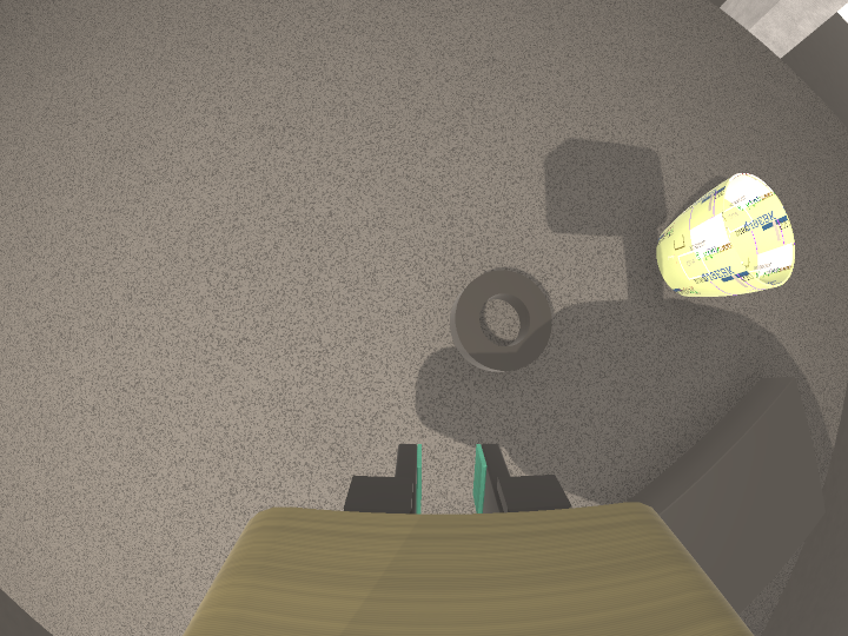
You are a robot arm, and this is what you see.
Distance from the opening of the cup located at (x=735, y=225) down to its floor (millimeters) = 81
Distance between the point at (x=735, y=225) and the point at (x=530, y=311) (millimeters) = 187
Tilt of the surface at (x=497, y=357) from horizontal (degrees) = 0
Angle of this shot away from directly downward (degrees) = 10
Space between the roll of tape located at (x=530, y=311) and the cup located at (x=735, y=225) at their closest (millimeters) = 106
